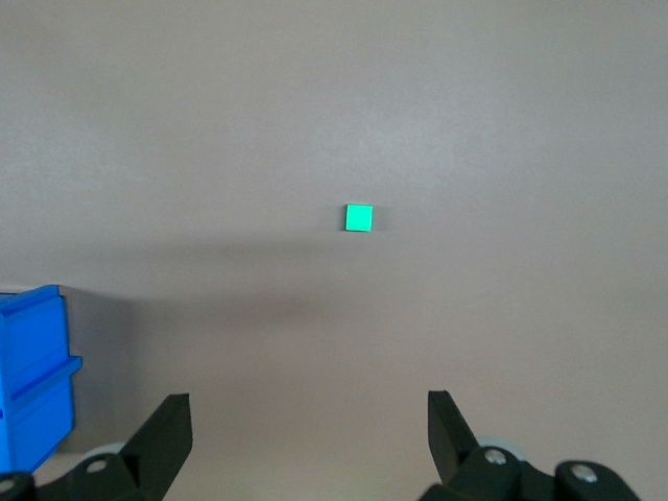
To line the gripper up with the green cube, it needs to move 4.5cm right.
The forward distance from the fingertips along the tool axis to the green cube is 41.4cm.
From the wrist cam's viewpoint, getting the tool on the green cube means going up.
